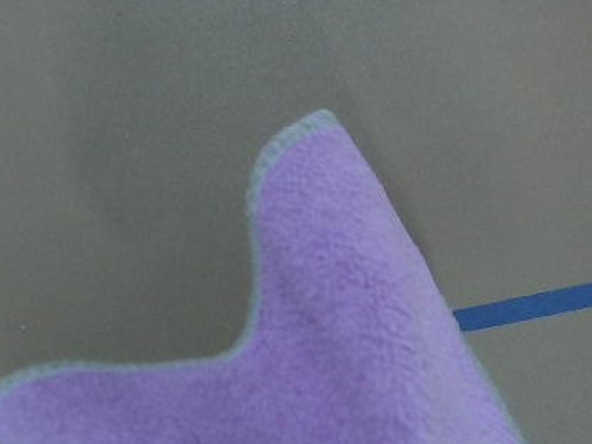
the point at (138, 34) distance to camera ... 13.5 in.
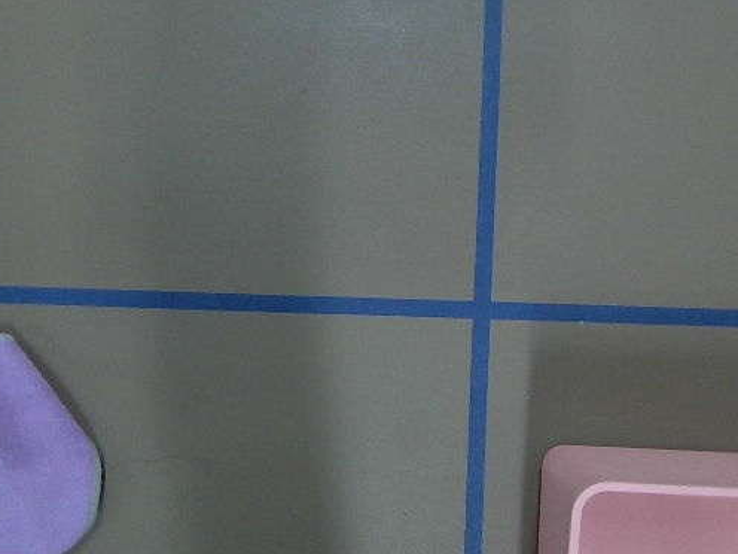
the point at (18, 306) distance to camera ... 15.9 in.
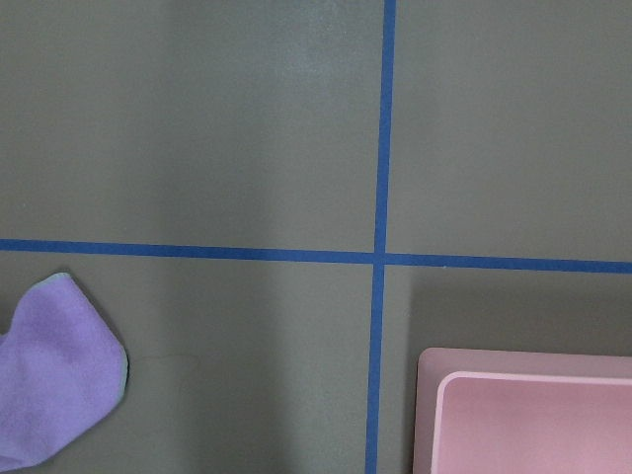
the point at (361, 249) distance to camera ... 15.6 in.
